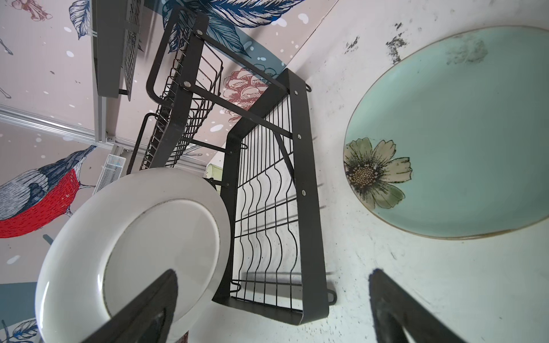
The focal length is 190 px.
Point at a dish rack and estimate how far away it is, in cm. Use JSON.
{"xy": [273, 281], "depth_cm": 36.0}
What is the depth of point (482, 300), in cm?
16.6
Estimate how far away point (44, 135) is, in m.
0.68
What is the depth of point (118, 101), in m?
0.65
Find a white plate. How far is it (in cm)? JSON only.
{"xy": [153, 224], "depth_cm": 20.0}
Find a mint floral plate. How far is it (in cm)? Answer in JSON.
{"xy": [447, 149], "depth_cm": 20.4}
